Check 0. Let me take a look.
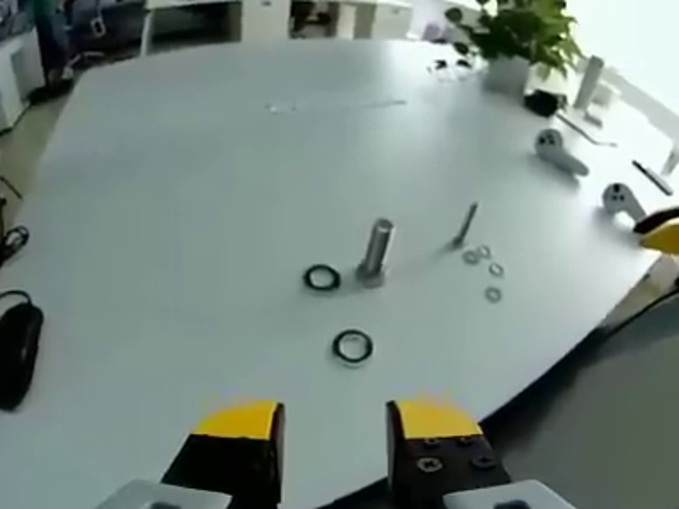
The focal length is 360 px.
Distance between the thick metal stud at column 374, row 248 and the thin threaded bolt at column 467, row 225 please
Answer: 13 cm.
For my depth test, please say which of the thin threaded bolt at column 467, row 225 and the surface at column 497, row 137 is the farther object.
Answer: The surface at column 497, row 137.
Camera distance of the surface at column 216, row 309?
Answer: 31 cm.
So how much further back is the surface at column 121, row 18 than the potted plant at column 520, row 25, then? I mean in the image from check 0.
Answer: 246 cm.
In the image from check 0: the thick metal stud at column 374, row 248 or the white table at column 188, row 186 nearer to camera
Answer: The thick metal stud.
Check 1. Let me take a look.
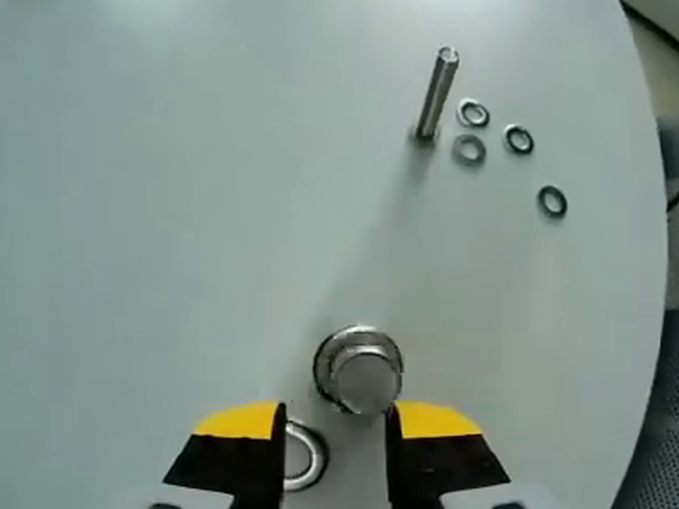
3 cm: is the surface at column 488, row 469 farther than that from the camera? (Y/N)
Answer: Y.
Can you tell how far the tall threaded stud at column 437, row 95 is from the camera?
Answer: 14 cm.
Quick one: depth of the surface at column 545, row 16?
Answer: 21 cm.
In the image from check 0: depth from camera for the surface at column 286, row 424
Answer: 24 cm.
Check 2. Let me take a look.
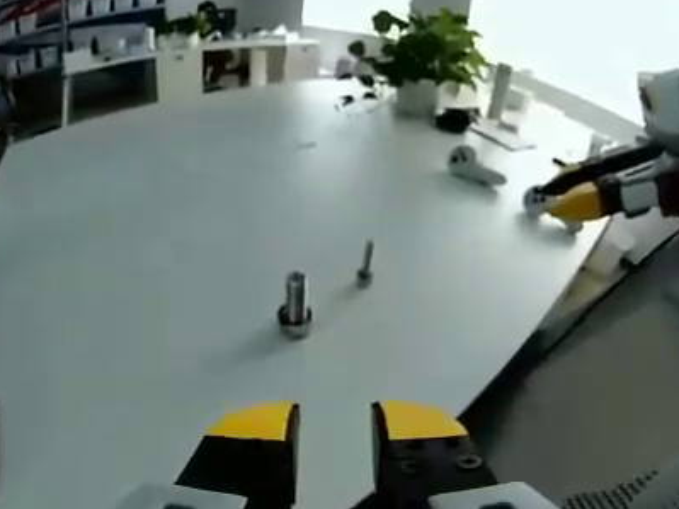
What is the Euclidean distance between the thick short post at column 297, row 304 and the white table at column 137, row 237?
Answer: 28 cm.
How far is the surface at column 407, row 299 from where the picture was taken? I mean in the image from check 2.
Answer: 41 cm.
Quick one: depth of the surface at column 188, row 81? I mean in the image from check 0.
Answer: 71 cm.
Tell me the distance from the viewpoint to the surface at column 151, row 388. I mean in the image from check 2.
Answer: 28 cm.
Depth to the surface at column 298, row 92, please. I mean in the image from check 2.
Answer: 115 cm.
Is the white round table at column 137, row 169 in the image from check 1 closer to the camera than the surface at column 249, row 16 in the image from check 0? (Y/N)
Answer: Y.
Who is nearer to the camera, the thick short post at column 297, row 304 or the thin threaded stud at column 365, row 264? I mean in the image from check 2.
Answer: The thick short post.
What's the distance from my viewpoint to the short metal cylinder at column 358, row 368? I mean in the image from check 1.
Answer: 9 cm.
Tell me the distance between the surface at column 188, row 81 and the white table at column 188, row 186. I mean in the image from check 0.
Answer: 45 cm.
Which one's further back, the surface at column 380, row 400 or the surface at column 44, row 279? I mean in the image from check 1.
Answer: The surface at column 44, row 279.
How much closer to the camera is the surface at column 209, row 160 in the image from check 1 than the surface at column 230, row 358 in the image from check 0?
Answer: 10 cm.
